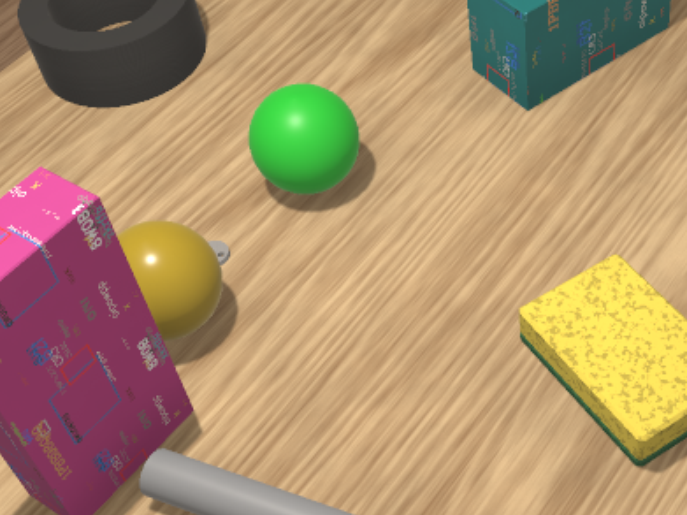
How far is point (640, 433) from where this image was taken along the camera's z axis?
0.548 meters

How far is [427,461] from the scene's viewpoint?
1.929 feet

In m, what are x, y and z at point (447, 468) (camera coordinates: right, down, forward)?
(0.052, 0.107, 0.583)

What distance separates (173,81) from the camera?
0.816 m

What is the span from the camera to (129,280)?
1.802ft

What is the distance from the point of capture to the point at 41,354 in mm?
523

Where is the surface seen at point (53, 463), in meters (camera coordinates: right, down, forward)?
(-0.134, 0.096, 0.558)

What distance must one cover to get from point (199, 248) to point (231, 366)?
68 millimetres

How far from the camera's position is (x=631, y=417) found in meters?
0.555

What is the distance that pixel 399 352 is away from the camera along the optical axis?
638 millimetres

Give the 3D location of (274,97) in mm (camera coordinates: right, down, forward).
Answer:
(-40, -94, 697)

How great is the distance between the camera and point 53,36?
79.4 centimetres

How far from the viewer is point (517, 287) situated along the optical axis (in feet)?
2.152
